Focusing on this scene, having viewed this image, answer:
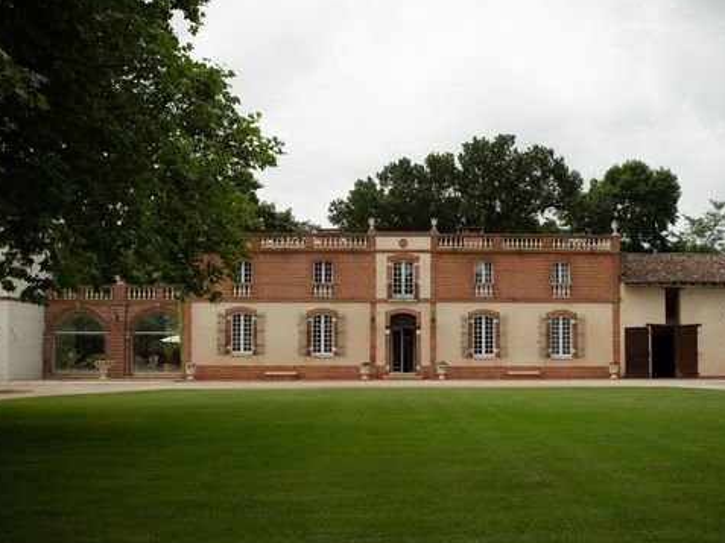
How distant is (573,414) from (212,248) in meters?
7.25

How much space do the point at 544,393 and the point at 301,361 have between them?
559 inches

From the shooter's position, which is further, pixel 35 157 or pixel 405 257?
pixel 405 257

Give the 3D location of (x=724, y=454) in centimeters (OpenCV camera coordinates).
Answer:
(439, 221, 924)

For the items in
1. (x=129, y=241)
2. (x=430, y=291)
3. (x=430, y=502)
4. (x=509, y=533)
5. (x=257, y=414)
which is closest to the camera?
(x=509, y=533)

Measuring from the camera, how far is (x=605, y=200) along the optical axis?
4860cm

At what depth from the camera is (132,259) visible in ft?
38.9

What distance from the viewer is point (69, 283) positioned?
1114 centimetres

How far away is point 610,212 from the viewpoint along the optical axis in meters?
48.9

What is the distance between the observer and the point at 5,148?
10.2 meters

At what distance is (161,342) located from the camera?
3972cm

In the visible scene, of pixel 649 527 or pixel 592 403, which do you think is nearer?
pixel 649 527

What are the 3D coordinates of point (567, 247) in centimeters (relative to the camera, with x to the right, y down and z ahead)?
(896, -106, 3386)

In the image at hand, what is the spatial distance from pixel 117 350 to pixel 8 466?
27.5 m

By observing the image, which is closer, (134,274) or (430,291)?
(134,274)

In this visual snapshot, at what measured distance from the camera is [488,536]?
561 cm

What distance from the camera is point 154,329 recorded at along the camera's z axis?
121 ft

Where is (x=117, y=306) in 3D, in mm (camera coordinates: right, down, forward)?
(-10872, 1574, 35481)

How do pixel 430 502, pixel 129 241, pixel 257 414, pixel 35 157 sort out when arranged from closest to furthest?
pixel 430 502 → pixel 35 157 → pixel 129 241 → pixel 257 414

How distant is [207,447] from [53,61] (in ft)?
16.6

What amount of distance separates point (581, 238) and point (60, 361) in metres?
24.0

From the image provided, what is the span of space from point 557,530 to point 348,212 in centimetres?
4664

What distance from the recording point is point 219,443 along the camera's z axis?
10.7 m
